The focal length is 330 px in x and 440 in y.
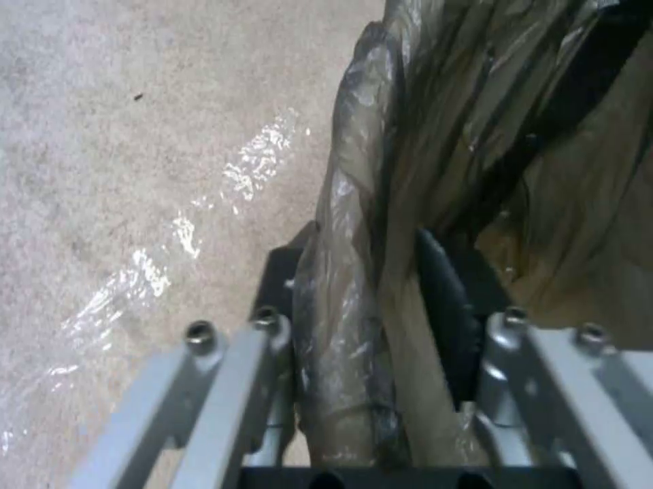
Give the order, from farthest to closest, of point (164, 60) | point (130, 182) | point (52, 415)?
point (164, 60), point (130, 182), point (52, 415)

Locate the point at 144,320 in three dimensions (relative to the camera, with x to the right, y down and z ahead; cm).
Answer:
(-15.5, 4.7, 28.5)

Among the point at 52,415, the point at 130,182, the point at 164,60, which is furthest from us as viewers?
the point at 164,60

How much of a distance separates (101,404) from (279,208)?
0.191m

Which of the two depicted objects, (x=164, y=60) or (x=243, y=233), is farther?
(x=164, y=60)

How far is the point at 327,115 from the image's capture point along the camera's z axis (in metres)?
0.373

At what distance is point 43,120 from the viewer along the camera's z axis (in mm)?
339

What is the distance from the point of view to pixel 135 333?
0.281 m

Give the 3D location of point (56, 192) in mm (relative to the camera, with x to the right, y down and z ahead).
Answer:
(-256, -39, 315)

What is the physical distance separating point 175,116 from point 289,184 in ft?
0.448

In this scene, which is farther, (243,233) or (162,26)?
(162,26)

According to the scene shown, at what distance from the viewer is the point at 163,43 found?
0.386 metres

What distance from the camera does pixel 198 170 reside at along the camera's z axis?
336 mm

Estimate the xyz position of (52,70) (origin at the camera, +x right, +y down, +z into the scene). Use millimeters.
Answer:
(-297, -144, 361)

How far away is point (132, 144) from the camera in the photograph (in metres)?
0.339

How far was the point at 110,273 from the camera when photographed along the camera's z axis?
0.295 m

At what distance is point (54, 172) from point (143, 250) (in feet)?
0.374

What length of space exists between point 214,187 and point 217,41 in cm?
15.3

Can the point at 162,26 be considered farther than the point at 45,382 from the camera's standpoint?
Yes

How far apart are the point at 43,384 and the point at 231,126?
23.5 cm

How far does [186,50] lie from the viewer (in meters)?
0.385

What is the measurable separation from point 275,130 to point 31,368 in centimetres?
26.3

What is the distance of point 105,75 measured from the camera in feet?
1.195
